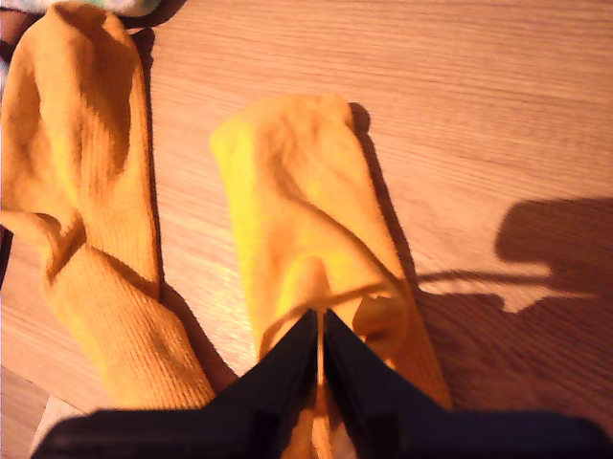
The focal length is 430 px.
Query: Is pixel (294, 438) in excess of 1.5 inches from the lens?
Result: yes
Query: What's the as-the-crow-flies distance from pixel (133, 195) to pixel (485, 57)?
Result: 7.0 inches
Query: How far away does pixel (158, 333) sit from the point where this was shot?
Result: 7.5 inches
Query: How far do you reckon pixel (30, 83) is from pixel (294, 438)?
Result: 8.5 inches
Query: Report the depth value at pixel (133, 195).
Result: 8.6 inches
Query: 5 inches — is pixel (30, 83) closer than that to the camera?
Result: no
